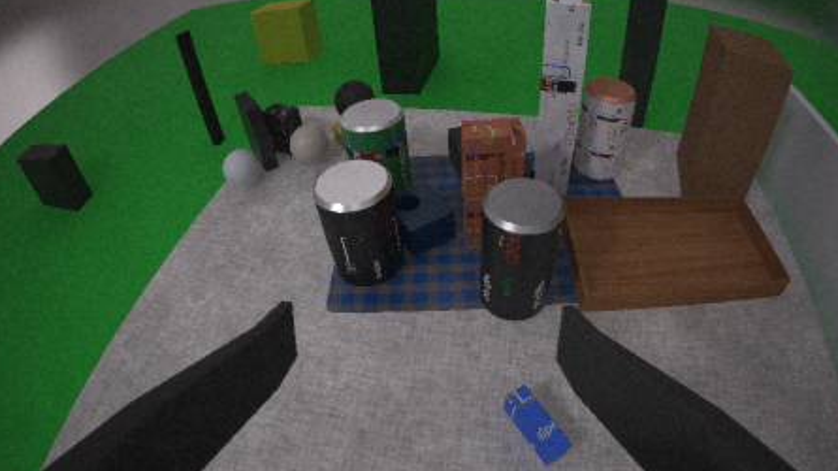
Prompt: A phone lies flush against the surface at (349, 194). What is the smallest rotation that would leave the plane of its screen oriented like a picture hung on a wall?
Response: 89 degrees.

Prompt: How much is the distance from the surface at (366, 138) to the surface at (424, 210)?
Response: 10 centimetres.

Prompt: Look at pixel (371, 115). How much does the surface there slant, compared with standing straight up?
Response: 89 degrees.

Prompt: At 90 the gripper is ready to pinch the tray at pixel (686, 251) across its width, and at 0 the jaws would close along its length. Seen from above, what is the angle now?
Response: 3 degrees.

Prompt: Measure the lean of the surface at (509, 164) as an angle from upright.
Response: 0 degrees.

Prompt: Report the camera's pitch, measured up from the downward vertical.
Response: 45 degrees.

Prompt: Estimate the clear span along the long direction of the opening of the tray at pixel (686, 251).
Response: 25 centimetres.

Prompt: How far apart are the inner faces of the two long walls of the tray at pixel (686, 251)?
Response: 13 centimetres.

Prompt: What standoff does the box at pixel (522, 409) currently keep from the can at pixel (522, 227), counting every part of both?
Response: 8 centimetres.

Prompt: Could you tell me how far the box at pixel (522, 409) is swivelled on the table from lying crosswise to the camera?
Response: 62 degrees.

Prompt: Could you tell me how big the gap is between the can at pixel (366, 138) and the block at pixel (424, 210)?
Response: 3 centimetres.

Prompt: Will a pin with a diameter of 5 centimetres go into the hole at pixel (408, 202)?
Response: No.

